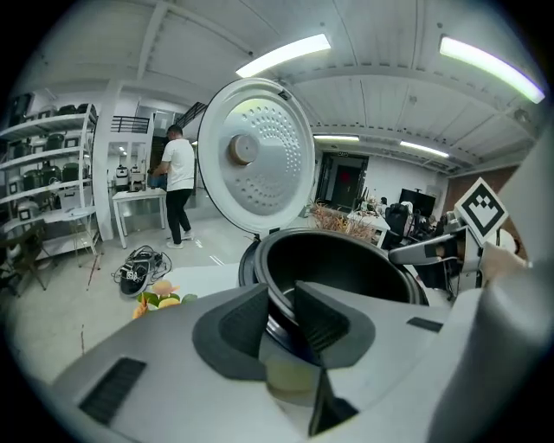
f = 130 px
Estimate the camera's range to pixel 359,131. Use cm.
Approximately 262 cm.
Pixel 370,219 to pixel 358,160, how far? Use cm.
Approximately 355 cm.
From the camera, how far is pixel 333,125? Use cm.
Approximately 293 cm.
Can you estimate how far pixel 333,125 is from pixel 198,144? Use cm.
Approximately 405 cm.
